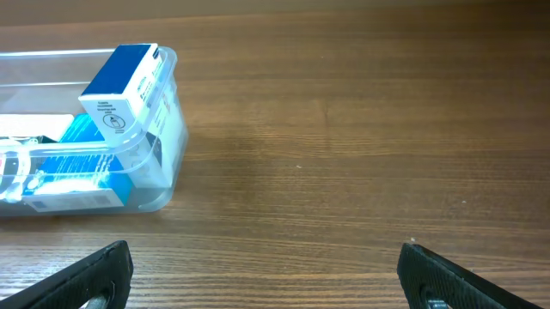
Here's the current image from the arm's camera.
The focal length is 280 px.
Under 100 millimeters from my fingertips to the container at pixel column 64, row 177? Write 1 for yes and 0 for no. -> 0
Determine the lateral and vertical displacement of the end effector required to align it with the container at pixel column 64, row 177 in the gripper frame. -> left by 172 millimeters, down by 41 millimeters
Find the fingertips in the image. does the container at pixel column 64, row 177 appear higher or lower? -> higher
